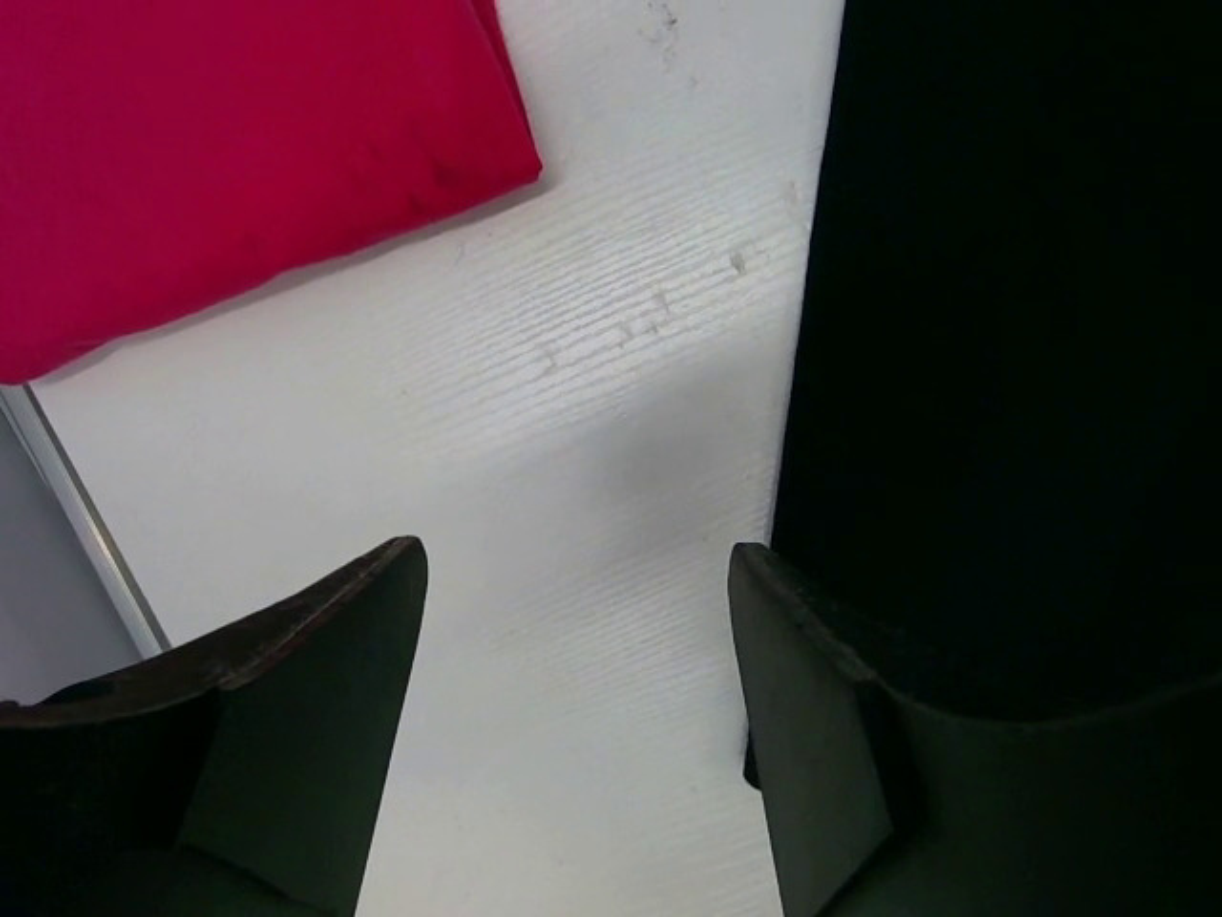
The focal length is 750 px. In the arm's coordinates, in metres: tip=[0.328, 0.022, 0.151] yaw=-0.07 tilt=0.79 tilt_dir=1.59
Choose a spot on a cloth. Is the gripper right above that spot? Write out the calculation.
Cloth: pixel (197, 148)
Spot straight below the gripper: (622, 482)
Error right in the image ~ -0.141 m
Error up in the image ~ 0.115 m
Image right, in the arm's axes = (cos(yaw), sin(yaw)) = (cos(-0.07), sin(-0.07)) = (0.998, -0.070)
Image up, in the arm's axes = (-sin(yaw), cos(yaw)) = (0.070, 0.998)
Move = error right * image right + error up * image up = -0.141 * (0.998, -0.070) + 0.115 * (0.070, 0.998) = (-0.133, 0.125) m
Goal = tip + move = (0.328, 0.022) + (-0.133, 0.125) = (0.195, 0.147) m
Length of the move = sqrt((-0.133)**2 + 0.125**2) = 0.183 m
Lined up (within 0.02 m)? 0.183 >= 0.02, so no
